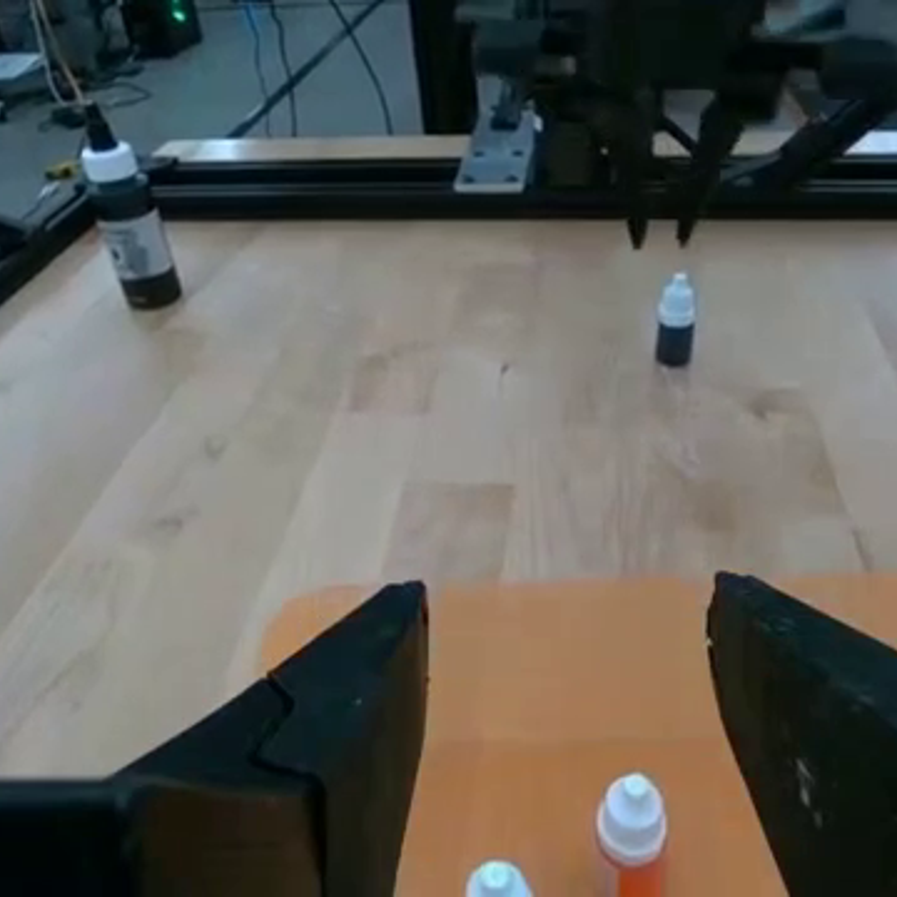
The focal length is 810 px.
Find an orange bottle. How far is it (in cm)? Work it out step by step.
Pixel: (631, 830)
Edges: (596, 834), (666, 834)
Apparent span = 666 − 596 = 70 px
True span ≈ 1.7 cm
Depth = focal length × true span / apparent span = 810 × 1.7 / 70 = 19.7 cm
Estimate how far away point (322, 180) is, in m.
0.61
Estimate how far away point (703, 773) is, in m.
0.25
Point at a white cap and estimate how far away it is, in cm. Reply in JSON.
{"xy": [673, 312], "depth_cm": 40.8}
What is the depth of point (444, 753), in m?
0.26
